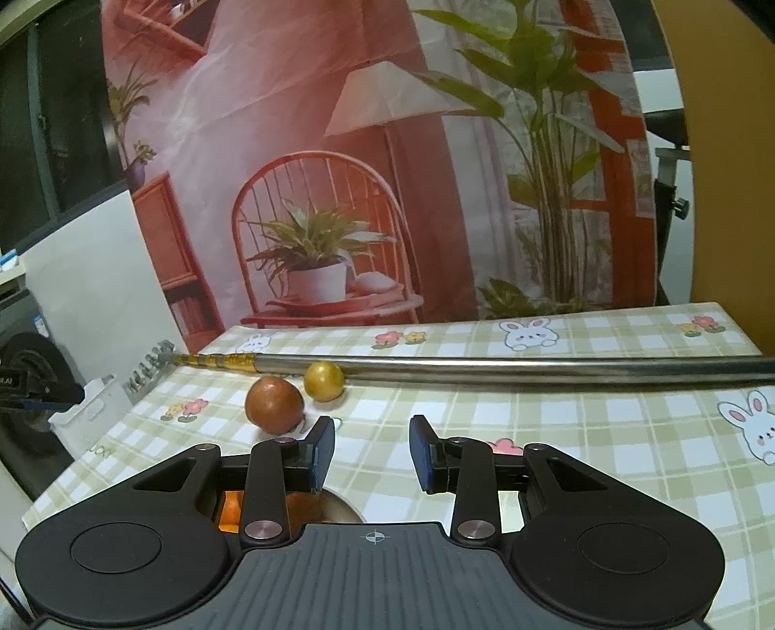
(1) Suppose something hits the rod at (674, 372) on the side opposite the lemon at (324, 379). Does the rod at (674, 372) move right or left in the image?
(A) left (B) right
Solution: (A) left
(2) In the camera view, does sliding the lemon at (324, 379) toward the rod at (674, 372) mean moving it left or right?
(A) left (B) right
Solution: (B) right
